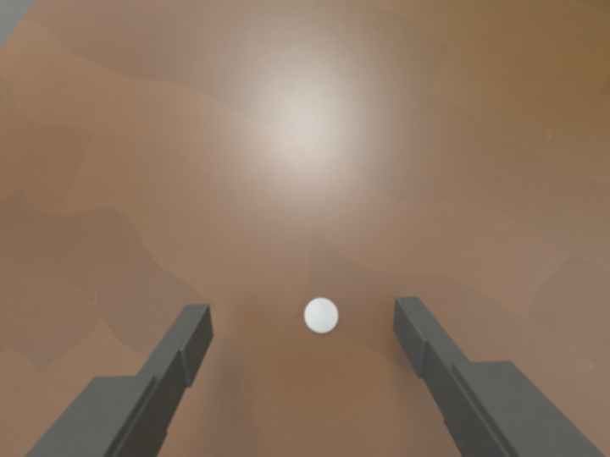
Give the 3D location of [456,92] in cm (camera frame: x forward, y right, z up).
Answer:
(18.8, 10.3, 9.2)

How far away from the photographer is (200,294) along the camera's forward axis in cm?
17.7

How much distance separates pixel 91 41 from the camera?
0.228m

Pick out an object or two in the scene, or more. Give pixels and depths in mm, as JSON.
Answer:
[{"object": "coin", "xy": [321, 315], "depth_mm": 166}]

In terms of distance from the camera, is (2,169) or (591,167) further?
(2,169)

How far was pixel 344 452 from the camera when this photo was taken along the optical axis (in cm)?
15.2

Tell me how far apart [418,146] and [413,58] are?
6.8 centimetres

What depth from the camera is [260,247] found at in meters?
0.180

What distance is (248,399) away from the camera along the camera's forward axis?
0.532 feet

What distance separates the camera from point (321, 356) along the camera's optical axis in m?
0.163

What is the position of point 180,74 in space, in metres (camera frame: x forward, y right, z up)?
(0.213, -0.096, 0.119)

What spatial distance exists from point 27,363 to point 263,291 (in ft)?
0.531

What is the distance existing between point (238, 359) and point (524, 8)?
0.307 metres

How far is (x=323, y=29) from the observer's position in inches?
8.21

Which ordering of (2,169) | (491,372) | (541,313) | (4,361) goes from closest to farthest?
(491,372) → (541,313) → (4,361) → (2,169)

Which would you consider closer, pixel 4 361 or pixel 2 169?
pixel 4 361

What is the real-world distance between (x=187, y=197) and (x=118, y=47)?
0.483ft

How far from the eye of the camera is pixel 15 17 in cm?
145.5
